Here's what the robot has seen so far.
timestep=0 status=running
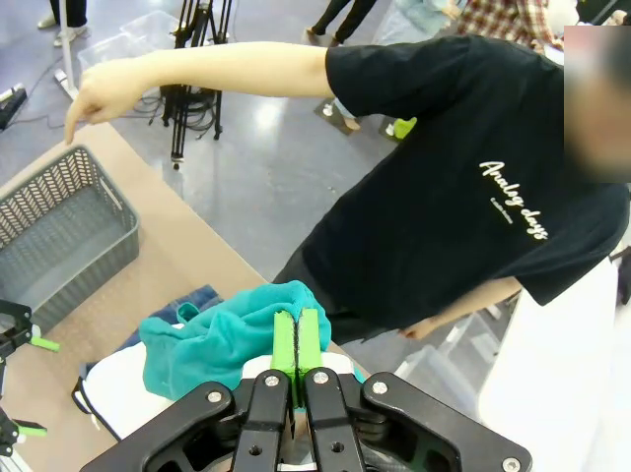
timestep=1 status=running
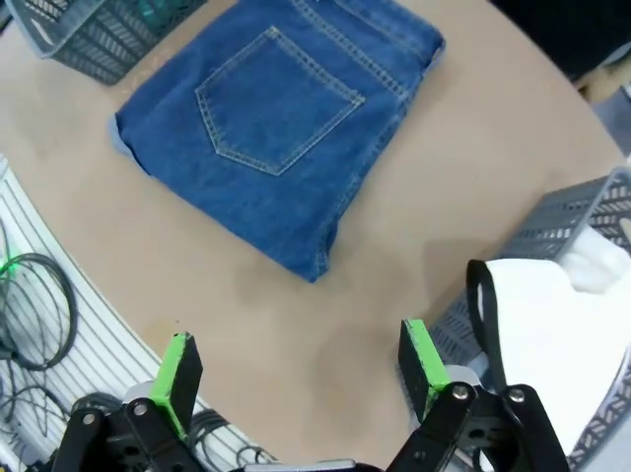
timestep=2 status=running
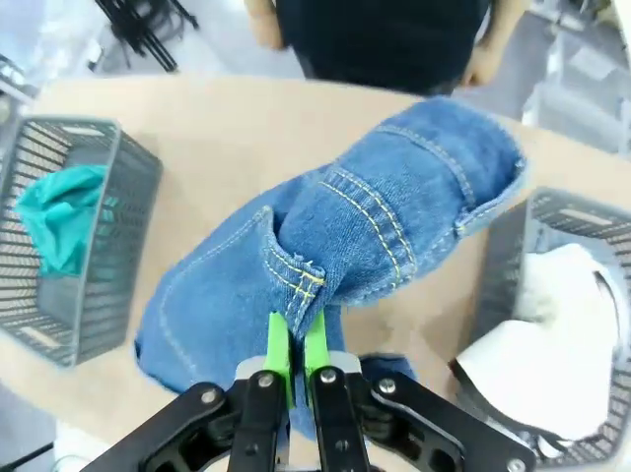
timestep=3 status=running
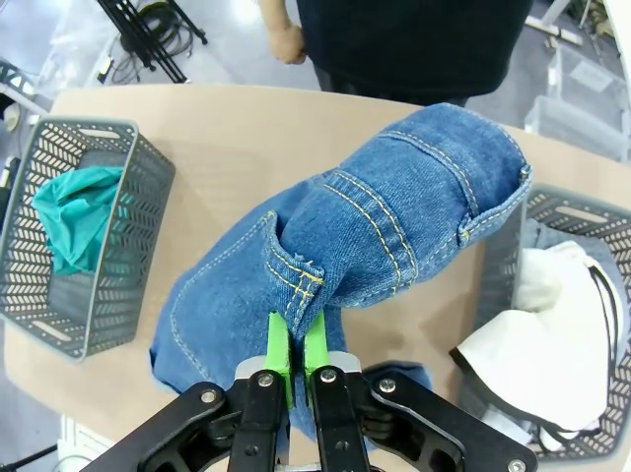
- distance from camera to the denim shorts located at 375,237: 14 cm
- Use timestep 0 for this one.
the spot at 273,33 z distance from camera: 241 cm
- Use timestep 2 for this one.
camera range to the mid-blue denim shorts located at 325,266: 14 cm
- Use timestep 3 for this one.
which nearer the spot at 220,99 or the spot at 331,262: the spot at 331,262
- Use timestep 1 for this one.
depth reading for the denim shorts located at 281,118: 33 cm
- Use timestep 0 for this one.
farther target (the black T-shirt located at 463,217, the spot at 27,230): the spot at 27,230
